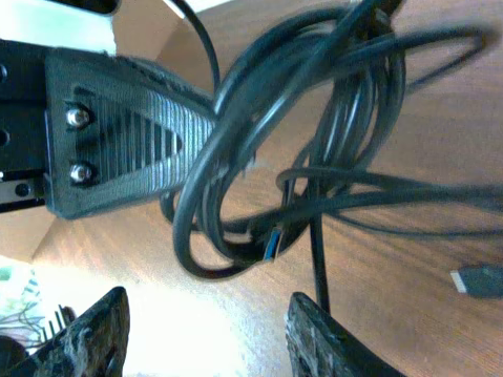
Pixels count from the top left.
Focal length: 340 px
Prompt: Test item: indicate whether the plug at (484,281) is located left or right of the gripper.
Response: Right, that's it.

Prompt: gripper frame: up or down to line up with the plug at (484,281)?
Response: It's down.

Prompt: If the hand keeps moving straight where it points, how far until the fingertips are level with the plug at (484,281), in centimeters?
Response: Around 11.2 centimeters forward.

